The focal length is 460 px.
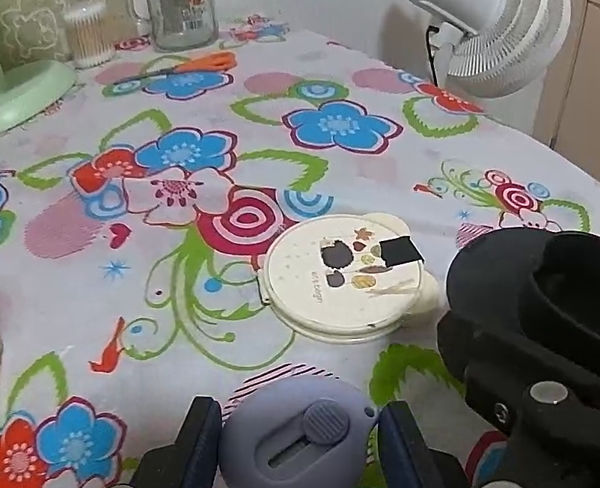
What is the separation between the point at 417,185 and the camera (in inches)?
10.57

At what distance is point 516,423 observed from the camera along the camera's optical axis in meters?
0.071

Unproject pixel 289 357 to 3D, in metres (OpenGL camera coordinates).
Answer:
(-0.004, -0.046, -0.183)

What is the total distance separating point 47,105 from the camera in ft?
1.330

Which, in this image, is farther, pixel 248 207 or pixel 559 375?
pixel 248 207

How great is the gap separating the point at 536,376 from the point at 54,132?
0.402 m

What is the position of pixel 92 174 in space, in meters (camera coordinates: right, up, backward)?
(-0.144, 0.051, -0.296)

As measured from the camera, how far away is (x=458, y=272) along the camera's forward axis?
12.6 centimetres

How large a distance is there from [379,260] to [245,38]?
1.304 ft

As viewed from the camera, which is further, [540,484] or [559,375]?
[559,375]

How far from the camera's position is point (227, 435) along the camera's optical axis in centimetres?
11.0

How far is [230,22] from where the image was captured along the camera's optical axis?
571 millimetres

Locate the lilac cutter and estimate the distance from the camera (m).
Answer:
[292, 454], 0.108 m

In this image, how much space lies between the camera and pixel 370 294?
0.644 feet

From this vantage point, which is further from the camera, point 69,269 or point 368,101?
point 368,101

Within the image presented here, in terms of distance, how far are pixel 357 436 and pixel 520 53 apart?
676 mm

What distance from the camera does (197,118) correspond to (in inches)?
13.58

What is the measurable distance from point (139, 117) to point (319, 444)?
1.064 ft

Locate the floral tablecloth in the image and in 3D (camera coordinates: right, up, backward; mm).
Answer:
(172, 286), at (-61, -20, -214)
